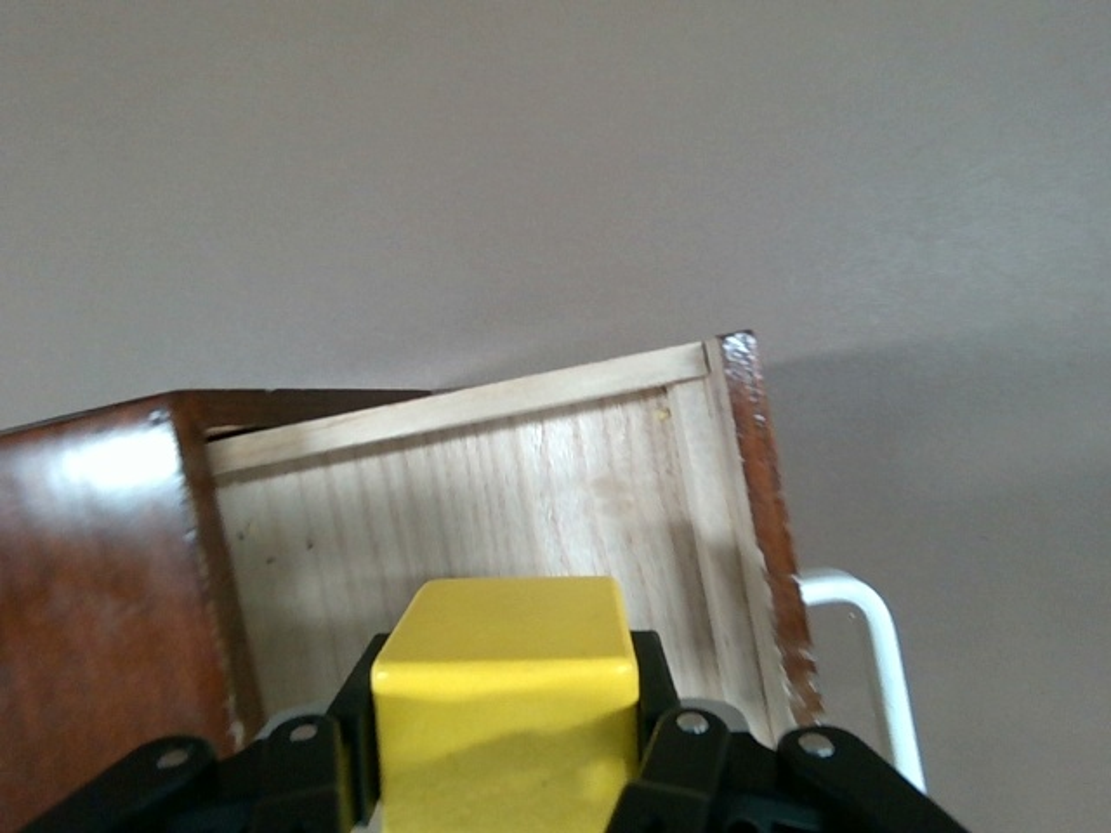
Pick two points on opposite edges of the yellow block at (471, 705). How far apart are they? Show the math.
Actual size ≈ 5.0 cm
Endpoints: (375, 705), (636, 705)
Size in pixels = 636 − 375 = 261 px
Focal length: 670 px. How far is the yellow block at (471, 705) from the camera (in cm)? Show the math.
Depth = focal length × actual size ÷ size in pixels = 670 × 5.0 ÷ 261 = 12.8 cm
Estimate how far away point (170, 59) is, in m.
0.39
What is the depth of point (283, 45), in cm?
37.9
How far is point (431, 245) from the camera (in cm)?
37.1
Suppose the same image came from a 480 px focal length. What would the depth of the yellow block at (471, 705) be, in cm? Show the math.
Depth = focal length × actual size ÷ size in pixels = 480 × 5.0 ÷ 261 = 9.2 cm
